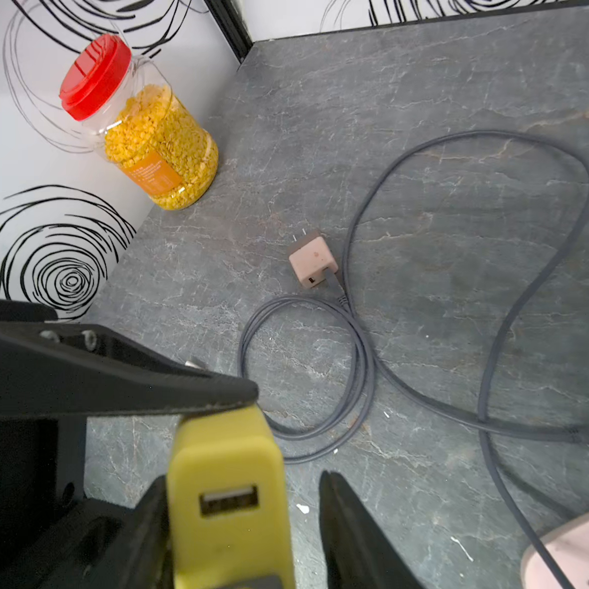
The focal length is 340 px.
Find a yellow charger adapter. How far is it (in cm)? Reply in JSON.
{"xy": [226, 469], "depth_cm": 7.0}
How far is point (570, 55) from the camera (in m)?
0.311
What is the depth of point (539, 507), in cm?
21.7
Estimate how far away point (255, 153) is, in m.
0.504
